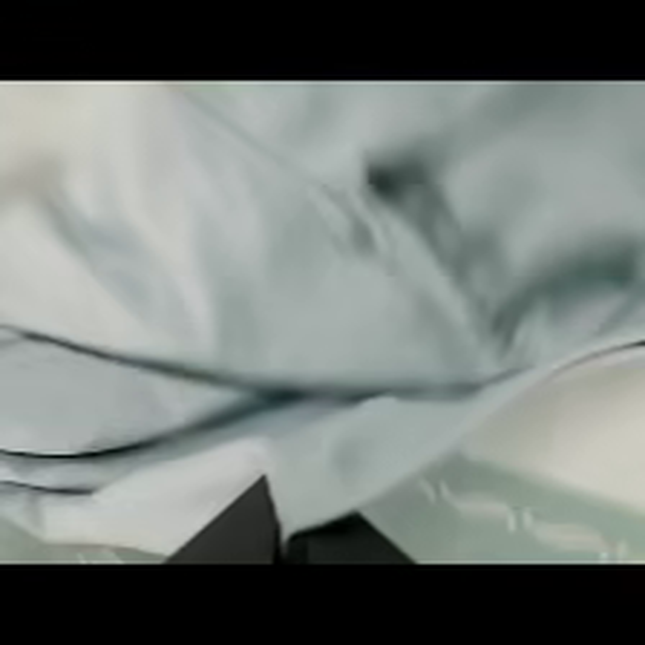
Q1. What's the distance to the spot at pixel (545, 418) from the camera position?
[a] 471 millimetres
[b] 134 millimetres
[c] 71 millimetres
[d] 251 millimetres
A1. d

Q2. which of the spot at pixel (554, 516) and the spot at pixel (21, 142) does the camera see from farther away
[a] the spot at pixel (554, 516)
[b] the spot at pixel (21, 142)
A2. b

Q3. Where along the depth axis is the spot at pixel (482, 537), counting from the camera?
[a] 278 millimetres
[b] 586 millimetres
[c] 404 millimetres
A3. a

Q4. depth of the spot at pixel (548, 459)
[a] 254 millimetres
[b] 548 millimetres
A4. a

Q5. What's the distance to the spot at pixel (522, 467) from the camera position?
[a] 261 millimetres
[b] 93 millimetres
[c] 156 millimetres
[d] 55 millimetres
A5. a

